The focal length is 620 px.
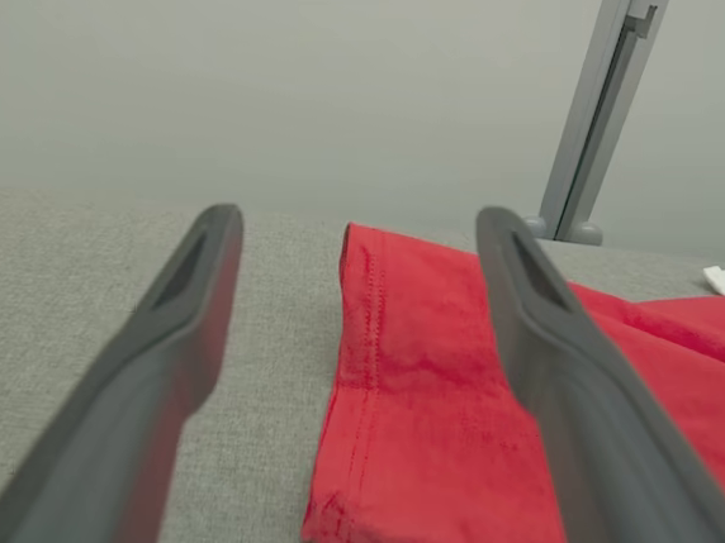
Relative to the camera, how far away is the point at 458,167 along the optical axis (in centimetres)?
71.6

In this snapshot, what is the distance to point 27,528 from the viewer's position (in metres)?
0.06

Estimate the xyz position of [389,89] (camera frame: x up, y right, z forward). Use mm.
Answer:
(201, 30, 665)

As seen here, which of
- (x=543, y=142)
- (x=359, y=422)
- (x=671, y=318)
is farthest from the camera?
(x=543, y=142)

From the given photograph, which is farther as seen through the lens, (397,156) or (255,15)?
(397,156)

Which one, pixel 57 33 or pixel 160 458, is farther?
pixel 57 33

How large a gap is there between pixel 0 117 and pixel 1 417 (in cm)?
56.2

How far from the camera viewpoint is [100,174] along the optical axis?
72.5cm

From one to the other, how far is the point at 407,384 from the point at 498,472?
4.9 centimetres

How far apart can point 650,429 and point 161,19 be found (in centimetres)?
67.2

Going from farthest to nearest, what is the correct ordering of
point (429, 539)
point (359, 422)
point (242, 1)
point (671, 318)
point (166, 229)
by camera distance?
1. point (242, 1)
2. point (166, 229)
3. point (671, 318)
4. point (359, 422)
5. point (429, 539)

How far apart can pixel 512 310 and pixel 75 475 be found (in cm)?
5.4

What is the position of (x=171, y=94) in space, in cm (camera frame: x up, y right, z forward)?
(19.6, -21.1, 67.2)

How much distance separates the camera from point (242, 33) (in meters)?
0.63

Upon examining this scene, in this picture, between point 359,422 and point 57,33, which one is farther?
point 57,33

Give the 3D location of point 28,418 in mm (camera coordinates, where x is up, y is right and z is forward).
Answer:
(-57, -130, 254)

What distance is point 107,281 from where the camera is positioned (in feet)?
1.11

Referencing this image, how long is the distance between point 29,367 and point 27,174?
1.765 ft

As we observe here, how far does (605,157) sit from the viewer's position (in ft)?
2.34

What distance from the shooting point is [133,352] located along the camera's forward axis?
0.08 meters

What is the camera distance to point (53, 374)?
274 mm

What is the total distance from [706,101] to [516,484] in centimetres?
60.3

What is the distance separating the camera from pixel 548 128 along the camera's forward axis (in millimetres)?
690
